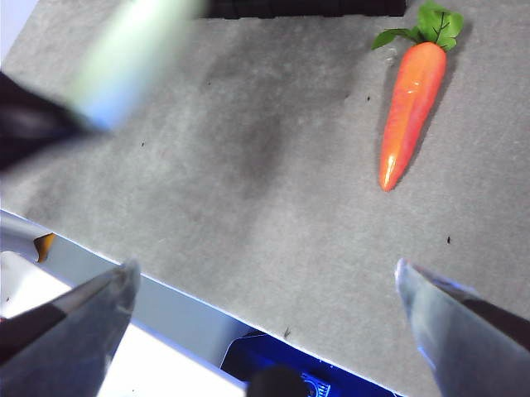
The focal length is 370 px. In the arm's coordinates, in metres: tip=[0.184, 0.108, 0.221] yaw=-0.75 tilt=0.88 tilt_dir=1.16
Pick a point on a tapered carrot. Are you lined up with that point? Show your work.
Tapered carrot: pixel (407, 112)
Where the gripper would land if it went straight down: (364, 331)
Gap right in the image ≈ 0.063 m
Gap up in the image ≈ 0.179 m
Image right, in the arm's axes = (cos(yaw), sin(yaw)) = (cos(-0.75), sin(-0.75)) = (0.732, -0.682)
Image up, in the arm's axes = (-sin(yaw), cos(yaw)) = (0.682, 0.732)
Move = gap right × image right + gap up × image up = 0.063 × (0.732, -0.682) + 0.179 × (0.682, 0.732) = (0.168, 0.088) m
Goal = tip + move = (0.184, 0.108) + (0.168, 0.088) = (0.352, 0.196) m
Length of the move = √(0.168² + 0.088²) = 0.190 m
Lined up (within 0.02 m)? 0.190 ≥ 0.02, so no
